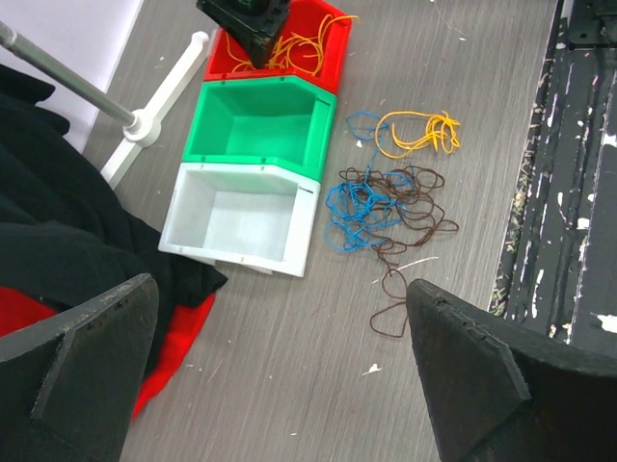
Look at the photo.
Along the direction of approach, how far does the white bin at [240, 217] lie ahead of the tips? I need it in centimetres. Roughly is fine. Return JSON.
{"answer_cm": 31}
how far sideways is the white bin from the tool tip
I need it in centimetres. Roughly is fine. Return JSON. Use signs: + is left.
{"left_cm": 6}
